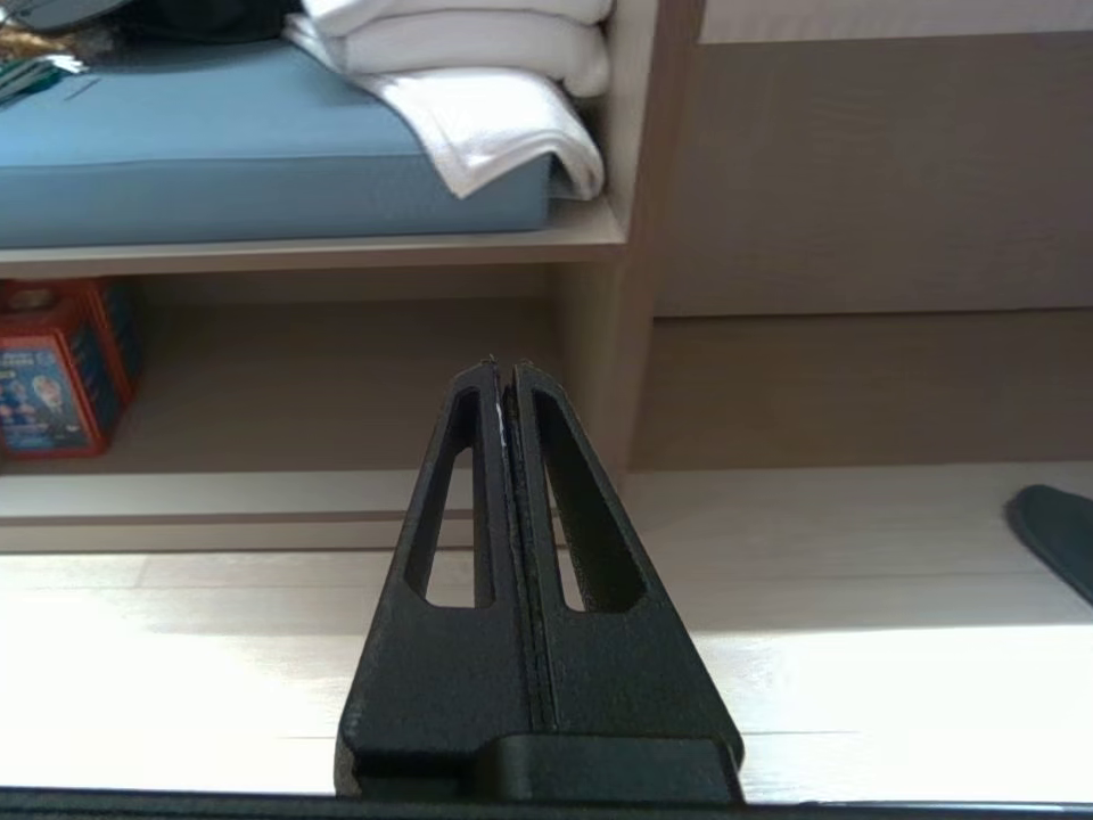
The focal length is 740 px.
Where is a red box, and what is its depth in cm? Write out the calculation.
Position in the image: (32, 360)
Edge pixels: (3, 293), (75, 455)
Apparent size = √((75 − 3)² + (455 − 293)²) = 177 px
Actual size ≈ 22.6 cm
Distance = focal length × actual size ÷ apparent size = 740 × 22.6 ÷ 177 = 94.5 cm
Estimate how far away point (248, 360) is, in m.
1.15
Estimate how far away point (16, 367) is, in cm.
90.2
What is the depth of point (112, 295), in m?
1.04
